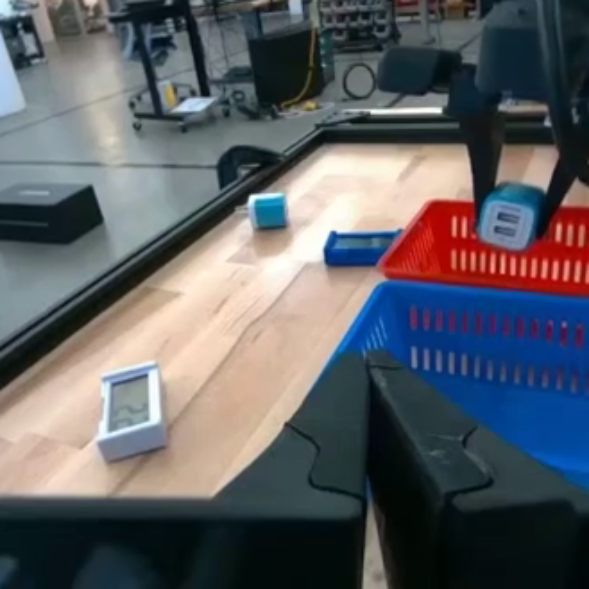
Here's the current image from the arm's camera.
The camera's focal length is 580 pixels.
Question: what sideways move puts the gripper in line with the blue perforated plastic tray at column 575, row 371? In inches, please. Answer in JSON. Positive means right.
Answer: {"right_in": 4.9}

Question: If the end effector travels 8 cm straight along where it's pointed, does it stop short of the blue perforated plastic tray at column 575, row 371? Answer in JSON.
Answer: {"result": true}

